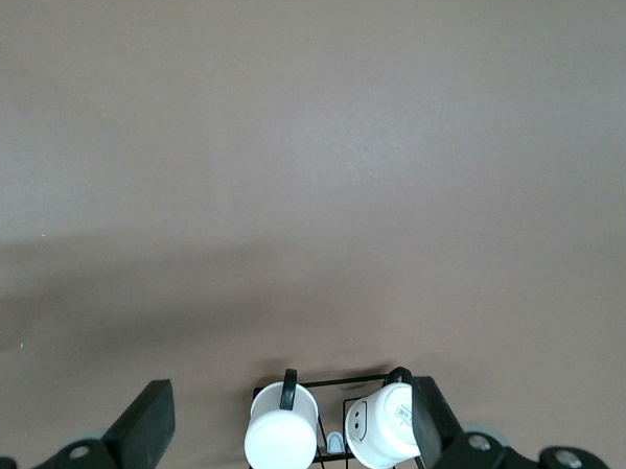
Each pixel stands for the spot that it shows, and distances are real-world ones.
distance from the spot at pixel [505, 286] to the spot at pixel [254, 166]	0.424m
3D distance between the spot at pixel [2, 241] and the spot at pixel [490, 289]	0.730m
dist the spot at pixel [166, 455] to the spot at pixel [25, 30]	0.654m
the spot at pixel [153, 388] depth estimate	0.141m
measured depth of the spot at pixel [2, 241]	0.588m
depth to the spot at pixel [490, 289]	0.620m
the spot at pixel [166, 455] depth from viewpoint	0.640m
